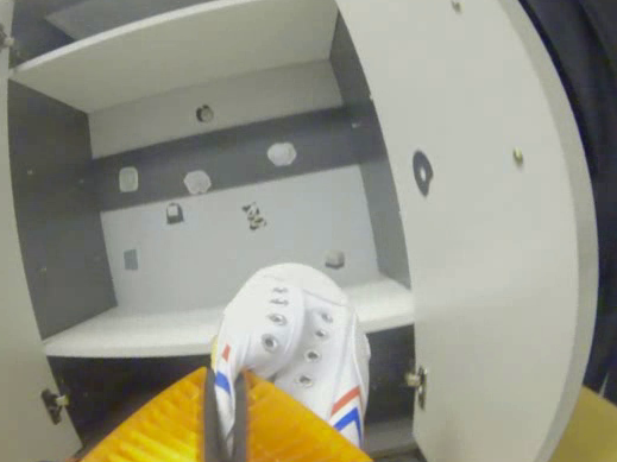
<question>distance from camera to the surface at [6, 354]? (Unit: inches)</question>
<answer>12.6</answer>
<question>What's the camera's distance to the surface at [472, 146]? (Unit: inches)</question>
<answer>8.8</answer>
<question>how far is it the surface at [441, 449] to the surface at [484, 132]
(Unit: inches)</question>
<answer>13.6</answer>
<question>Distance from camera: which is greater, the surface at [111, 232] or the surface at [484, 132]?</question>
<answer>surface at [111, 232]</answer>
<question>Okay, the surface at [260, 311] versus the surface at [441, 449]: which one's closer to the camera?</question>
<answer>surface at [260, 311]</answer>
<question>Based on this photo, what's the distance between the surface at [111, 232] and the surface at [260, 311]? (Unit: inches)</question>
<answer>25.2</answer>
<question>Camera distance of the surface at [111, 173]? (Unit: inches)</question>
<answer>26.5</answer>
